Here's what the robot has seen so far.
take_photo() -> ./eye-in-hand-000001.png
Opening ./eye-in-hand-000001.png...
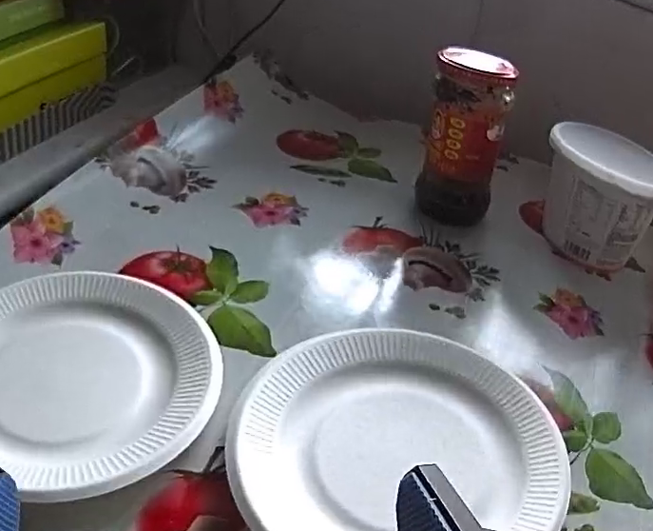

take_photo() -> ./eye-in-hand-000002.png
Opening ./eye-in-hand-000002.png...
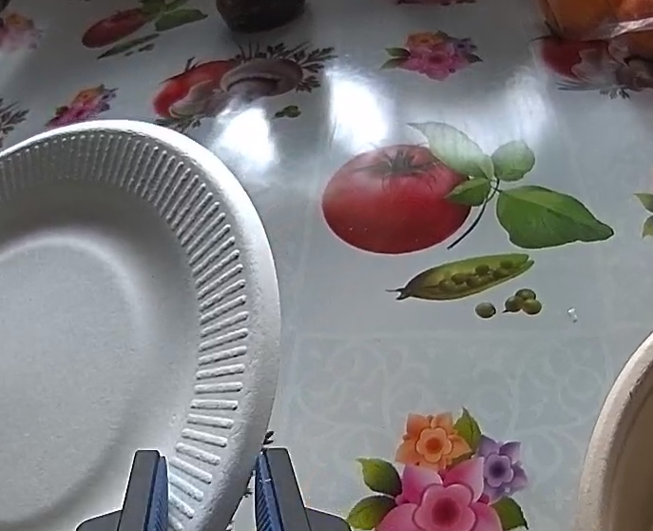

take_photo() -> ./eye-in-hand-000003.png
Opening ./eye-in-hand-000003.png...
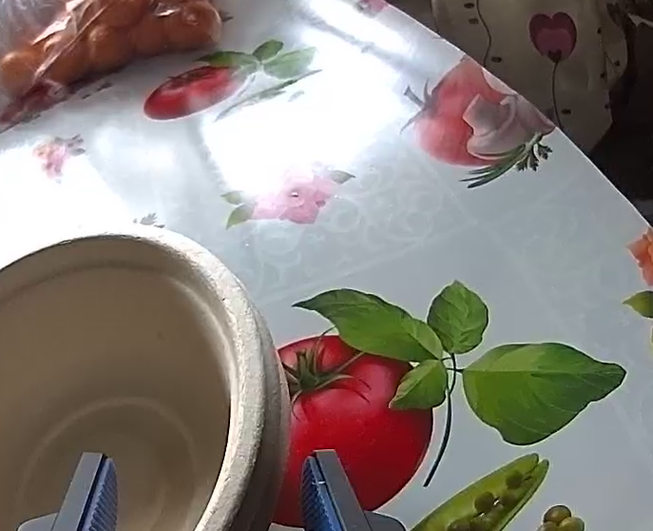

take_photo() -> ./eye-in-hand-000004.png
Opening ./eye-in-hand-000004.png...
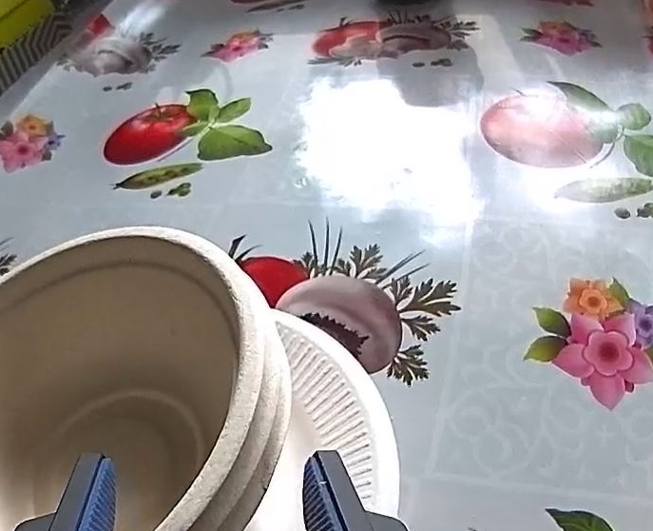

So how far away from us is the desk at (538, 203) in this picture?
About 25.9cm.
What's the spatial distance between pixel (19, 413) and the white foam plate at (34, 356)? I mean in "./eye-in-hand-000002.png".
About 1.8cm.
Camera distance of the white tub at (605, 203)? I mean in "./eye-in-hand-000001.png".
About 42.2cm.
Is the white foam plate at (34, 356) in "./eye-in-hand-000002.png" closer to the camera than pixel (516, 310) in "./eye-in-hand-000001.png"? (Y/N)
Y.
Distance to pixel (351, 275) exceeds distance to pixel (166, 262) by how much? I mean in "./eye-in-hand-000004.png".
About 7.9cm.
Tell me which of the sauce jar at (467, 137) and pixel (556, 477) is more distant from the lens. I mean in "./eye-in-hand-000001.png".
The sauce jar at (467, 137).
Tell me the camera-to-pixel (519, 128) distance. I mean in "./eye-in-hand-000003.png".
About 24.5cm.
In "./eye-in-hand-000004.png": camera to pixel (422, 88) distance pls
About 34.2cm.
